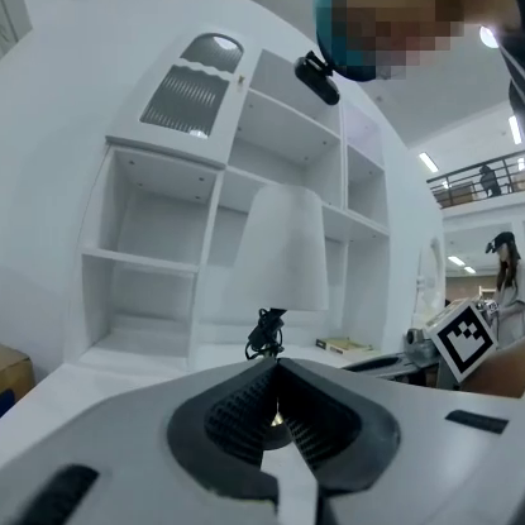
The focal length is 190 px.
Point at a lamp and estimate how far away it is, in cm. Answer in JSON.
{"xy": [286, 265], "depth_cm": 22.9}
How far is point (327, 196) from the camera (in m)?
0.68
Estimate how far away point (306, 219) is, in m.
0.25
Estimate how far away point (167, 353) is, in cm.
45.1
